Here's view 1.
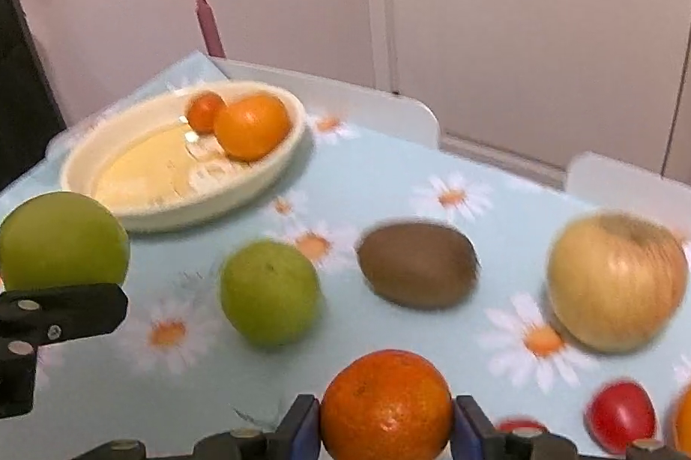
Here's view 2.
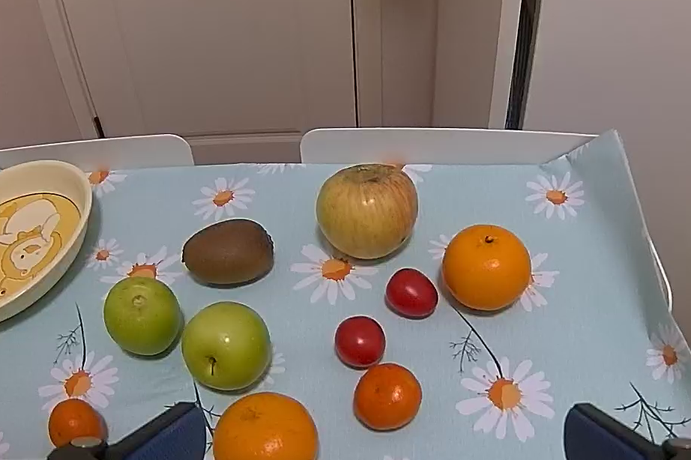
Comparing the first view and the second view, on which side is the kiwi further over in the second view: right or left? left
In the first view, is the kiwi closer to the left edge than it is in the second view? no
